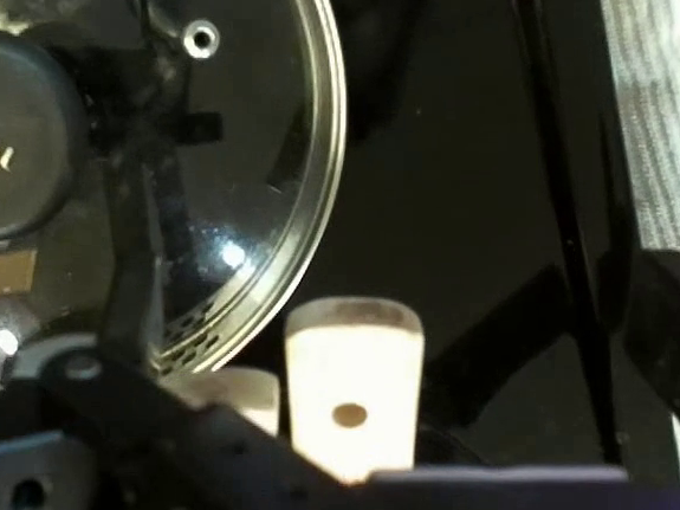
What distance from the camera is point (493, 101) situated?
12.15 inches

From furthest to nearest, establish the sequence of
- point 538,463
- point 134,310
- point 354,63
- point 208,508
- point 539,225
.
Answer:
point 538,463, point 539,225, point 354,63, point 134,310, point 208,508

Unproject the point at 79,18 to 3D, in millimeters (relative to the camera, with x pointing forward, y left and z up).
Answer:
(268, 84, 76)

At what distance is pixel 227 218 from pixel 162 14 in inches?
2.81

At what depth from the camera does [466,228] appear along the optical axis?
32.1 cm

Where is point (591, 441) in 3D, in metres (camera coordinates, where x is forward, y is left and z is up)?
(0.355, -0.096, -0.072)

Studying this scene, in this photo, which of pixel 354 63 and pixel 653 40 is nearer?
pixel 354 63

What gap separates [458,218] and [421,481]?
0.730ft

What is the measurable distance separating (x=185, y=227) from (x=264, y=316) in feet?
0.14

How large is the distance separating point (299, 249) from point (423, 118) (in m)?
0.07

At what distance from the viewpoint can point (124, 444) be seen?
0.316 ft

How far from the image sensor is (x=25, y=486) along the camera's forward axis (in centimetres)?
11.1

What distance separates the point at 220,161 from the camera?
28.8 cm

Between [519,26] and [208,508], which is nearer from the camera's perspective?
[208,508]

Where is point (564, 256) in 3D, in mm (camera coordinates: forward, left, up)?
(330, -81, 0)

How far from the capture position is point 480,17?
30.0 centimetres

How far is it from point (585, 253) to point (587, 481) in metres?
0.23

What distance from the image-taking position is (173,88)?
10.98 inches

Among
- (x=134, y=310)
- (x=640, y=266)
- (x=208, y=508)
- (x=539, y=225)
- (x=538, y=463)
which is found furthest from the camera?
(x=538, y=463)

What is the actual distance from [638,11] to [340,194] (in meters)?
0.16

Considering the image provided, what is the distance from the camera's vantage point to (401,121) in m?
0.30

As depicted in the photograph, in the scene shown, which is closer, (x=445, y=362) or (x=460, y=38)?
(x=460, y=38)

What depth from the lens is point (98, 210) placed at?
29.5 cm
